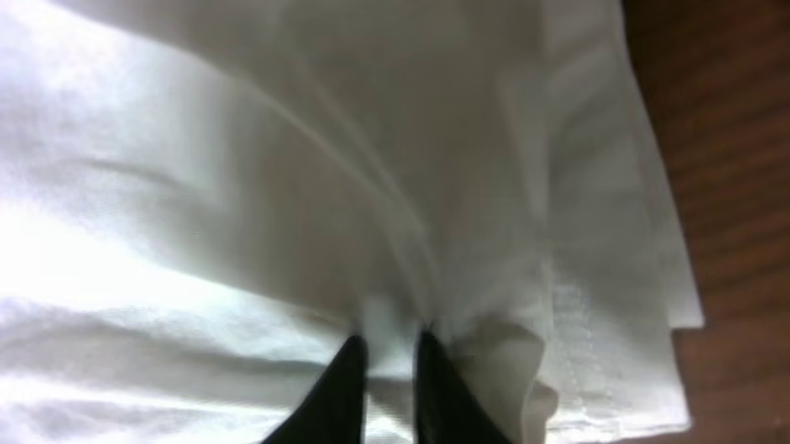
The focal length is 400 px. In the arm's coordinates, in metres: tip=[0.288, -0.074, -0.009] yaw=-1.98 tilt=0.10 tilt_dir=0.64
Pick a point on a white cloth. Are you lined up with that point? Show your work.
White cloth: pixel (325, 179)
Where the gripper would land: (390, 367)
Error right in the image ≈ -0.012 m
Error up in the image ≈ 0.046 m
Image right, in the arm's axes = (cos(yaw), sin(yaw)) = (cos(-1.98), sin(-1.98)) = (-0.398, -0.917)
Image up, in the arm's axes = (-sin(yaw), cos(yaw)) = (0.917, -0.398)
Move = error right · image right + error up · image up = -0.012 · (-0.398, -0.917) + 0.046 · (0.917, -0.398) = (0.047, -0.007) m
Goal = tip + move = (0.288, -0.074) + (0.047, -0.007) = (0.335, -0.081) m
Length of the move = √(0.047² + (-0.007)²) = 0.048 m
Lined up (within 0.02 m)? 0.048 ≥ 0.02, so no
